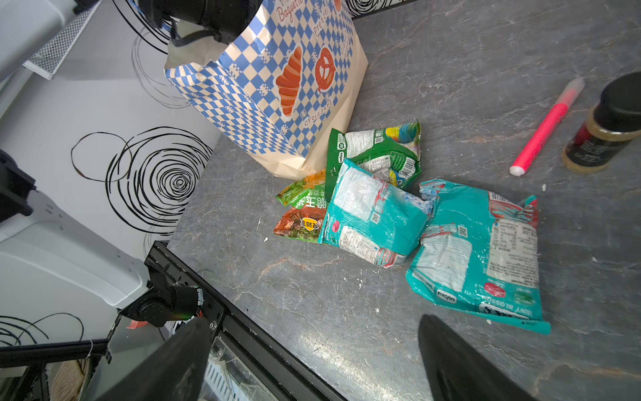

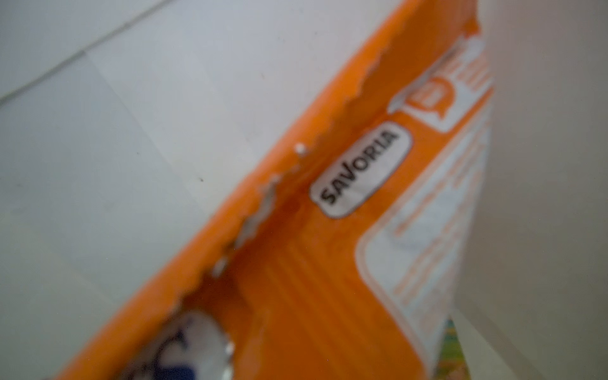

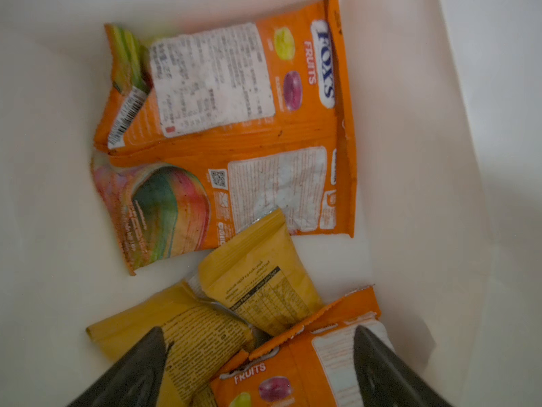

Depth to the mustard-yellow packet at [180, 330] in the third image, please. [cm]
15 cm
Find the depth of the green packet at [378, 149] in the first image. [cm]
34 cm
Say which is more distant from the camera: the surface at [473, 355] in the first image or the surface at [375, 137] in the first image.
the surface at [375, 137] in the first image
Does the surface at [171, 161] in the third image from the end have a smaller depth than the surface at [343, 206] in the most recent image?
no
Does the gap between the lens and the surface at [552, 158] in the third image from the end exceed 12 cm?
yes
